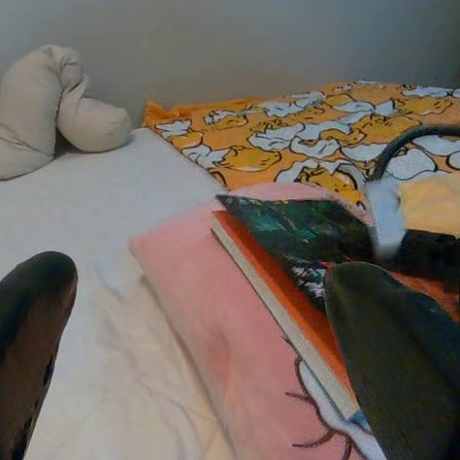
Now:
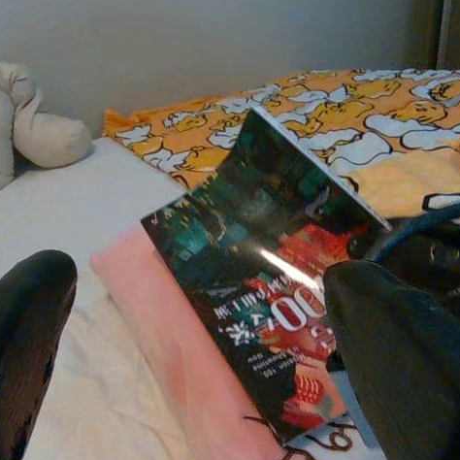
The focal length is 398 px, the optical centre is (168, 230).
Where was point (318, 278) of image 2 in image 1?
hidden
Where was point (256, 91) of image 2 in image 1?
[300, 97]
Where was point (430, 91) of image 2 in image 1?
out of view
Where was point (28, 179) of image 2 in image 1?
[68, 160]
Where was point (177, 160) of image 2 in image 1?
[216, 157]
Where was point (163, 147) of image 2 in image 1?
[202, 142]
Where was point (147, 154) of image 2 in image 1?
[186, 148]
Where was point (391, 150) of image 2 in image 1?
[436, 169]
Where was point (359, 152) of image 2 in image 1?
[402, 167]
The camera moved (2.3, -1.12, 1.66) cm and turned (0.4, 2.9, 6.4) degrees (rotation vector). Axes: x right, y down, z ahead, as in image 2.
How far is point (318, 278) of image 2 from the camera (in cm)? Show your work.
In image 1: hidden, so can't triangulate
Depth ≈ 26.7 cm
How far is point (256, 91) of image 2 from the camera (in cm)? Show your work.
In image 1: (300, 97)
Lens distortion: small
With the camera's turn undone = (300, 97) rotated by (-0.4, -2.9, -6.4) degrees = (263, 89)
Shift in x = 263 - 256 = 7 px, too small to triangulate
Depth ≈ 131.3 cm
